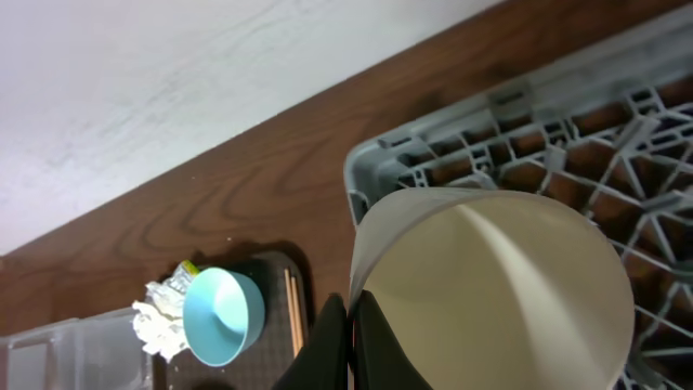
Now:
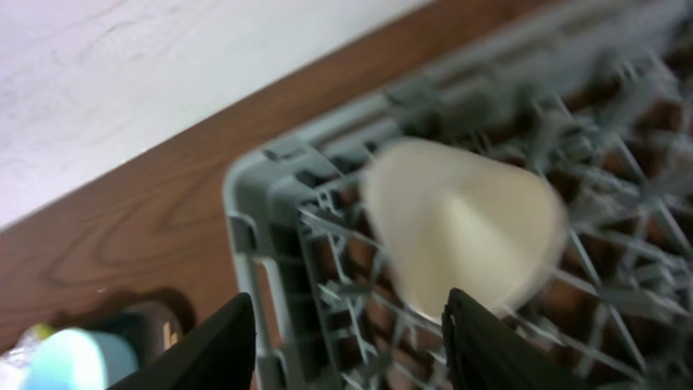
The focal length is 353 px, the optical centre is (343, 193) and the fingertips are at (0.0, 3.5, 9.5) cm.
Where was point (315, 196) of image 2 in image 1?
[411, 173]
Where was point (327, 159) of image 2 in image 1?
[427, 145]
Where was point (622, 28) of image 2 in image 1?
out of view
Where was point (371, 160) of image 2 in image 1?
[464, 145]
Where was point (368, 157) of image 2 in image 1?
[460, 142]
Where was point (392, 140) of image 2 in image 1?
[485, 128]
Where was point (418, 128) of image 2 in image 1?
[511, 119]
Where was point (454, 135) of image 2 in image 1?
[544, 124]
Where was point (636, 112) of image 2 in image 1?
out of view
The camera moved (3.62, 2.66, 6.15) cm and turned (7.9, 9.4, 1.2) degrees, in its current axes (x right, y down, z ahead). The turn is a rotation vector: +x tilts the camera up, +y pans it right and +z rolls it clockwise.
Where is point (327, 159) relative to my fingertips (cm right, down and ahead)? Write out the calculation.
Same point in image 1: (427, 145)
Lens distortion: small
Without the rotation = (427, 145) rotated by (-7.9, -9.4, -1.2) degrees = (367, 194)
Shift in x = 367 - 327 = 40 px
Pixels from centre = 367 - 343 = 24 px
Depth = (focal length * move right - pixels from centre * move ahead) / shift = (353 * 3.62 - 24 * 6.15) / 40 = (1277.86 - 147.6) / 40 = 1130.26 / 40 = 28.3 cm
Right of the camera = (x - centre x) * depth / focal length = (327 - 343) * 28.3 / 353 = -1.3 cm
Down from the camera = (y - centre y) * depth / focal length = (159 - 193) * 28.3 / 353 = -2.7 cm
Offset = (right, down, depth) - fingertips = (-1.3, -2.7, 28.3) - (0.0, 3.5, 9.5) = (-1.3, -6.2, 18.8) cm
Between the fingers? no
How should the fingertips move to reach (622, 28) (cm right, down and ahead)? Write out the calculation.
Same point in image 1: out of view, so can't triangulate
Estimated depth ~ 21.8 cm
Right of the camera ~ 17.5 cm
Down from the camera ~ -10.3 cm
Offset = (right, down, depth) - fingertips = (17.5, -10.3, 21.8) - (0.0, 3.5, 9.5) = (17.5, -13.8, 12.3) cm
Between the fingers? no
